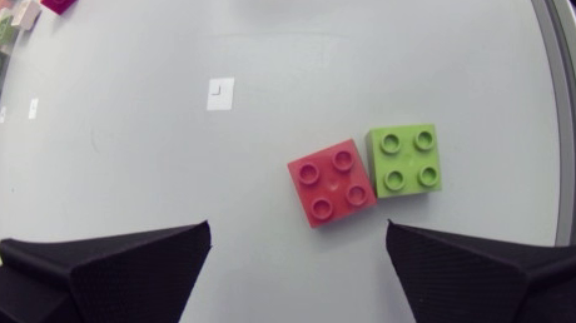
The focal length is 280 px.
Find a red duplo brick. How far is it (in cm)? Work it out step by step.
Position in the image: (334, 183)
Edge pixels: (298, 196), (364, 171)
Apparent size = √((364 - 298)² + (196 - 171)²) = 71 px
True size ≈ 3.1 cm
Depth = focal length · true size / apparent size = 280 · 3.1 / 71 = 12.2 cm
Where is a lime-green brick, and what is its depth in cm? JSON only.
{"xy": [402, 158], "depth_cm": 12.0}
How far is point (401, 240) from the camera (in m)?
0.092
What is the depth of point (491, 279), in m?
0.045
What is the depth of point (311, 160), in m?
0.124
